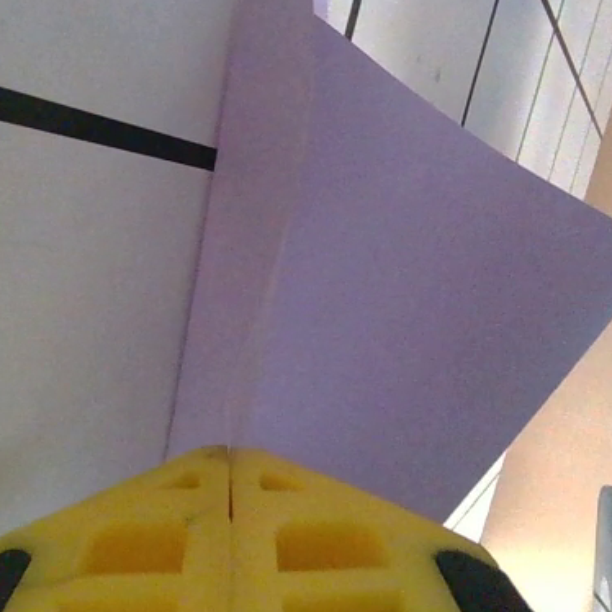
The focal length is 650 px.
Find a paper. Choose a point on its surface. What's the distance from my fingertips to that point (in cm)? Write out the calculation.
Where the fingertips would meet: pixel (221, 478), depth ≈ 9.4 cm
Paper: pixel (401, 288), depth ≈ 12.2 cm
Ahead = object depth − fingertip depth = 12.2 − 9.4 = 2.8 cm
Right of the fingertips ≈ 3.4 cm
Down from the fingertips ≈ -2.5 cm
Distance = √(ahead² + right² + down²) = √(2.8² + 3.4² + (-2.5)²) = 5.1 cm
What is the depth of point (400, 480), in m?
0.126
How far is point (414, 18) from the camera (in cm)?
16.8
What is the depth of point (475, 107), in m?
0.231
